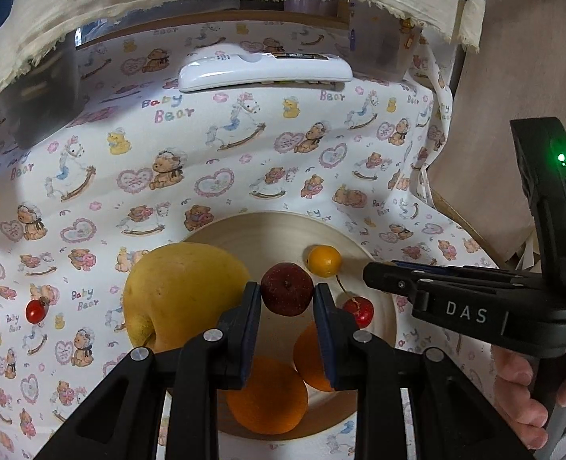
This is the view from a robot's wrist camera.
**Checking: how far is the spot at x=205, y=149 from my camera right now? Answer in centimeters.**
17.0 centimeters

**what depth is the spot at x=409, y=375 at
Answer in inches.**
2.4 inches

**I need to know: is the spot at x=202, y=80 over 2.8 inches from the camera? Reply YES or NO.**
YES

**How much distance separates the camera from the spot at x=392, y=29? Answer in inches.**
6.9 inches

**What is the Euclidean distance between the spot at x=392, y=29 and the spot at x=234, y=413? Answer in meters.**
0.357 meters

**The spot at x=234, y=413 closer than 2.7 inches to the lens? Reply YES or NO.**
NO

